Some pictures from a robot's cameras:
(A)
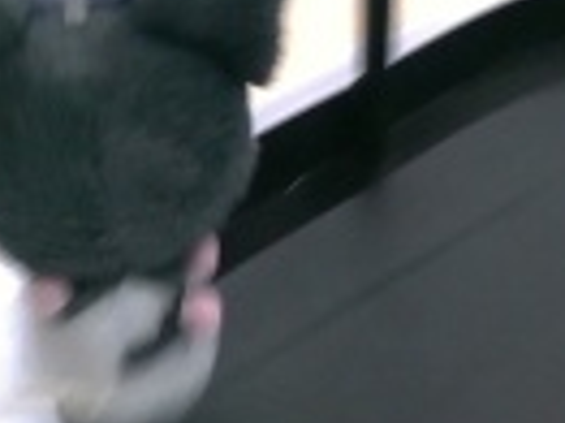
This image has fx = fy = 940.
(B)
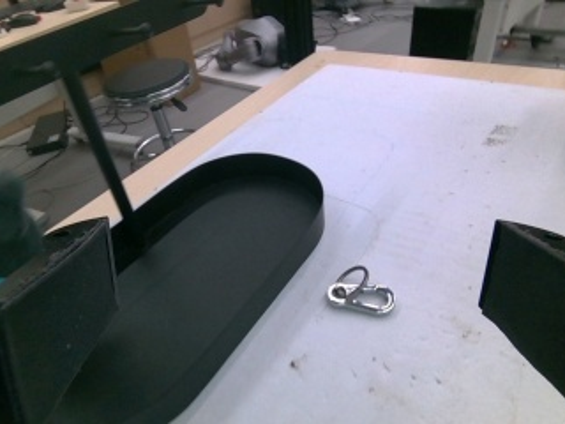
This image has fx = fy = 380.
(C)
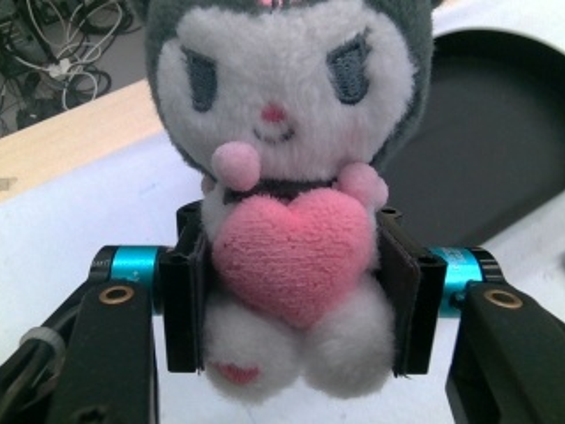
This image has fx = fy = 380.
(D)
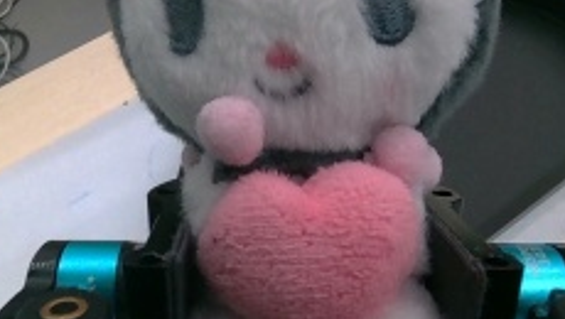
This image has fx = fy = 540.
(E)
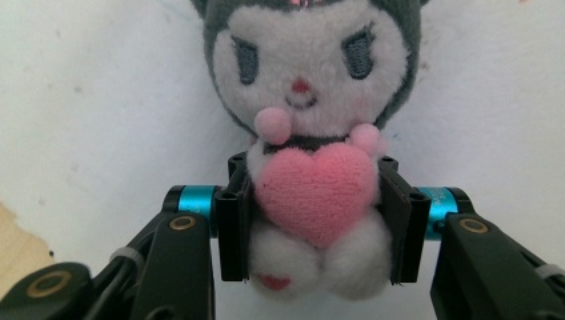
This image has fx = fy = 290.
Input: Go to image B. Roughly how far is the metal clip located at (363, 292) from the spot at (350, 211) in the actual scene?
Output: 9.8 cm
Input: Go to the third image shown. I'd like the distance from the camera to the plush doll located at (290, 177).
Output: 8.2 cm
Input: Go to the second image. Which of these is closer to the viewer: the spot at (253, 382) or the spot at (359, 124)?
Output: the spot at (253, 382)
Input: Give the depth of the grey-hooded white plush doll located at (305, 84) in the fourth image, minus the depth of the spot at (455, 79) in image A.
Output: -28.8 cm
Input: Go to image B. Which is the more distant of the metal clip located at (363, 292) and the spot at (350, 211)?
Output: the spot at (350, 211)
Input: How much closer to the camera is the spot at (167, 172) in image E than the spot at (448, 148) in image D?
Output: 18.7 cm
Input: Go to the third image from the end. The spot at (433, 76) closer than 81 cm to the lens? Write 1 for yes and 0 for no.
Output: 1
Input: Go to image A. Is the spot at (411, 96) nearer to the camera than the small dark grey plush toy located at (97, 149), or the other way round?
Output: the small dark grey plush toy located at (97, 149)
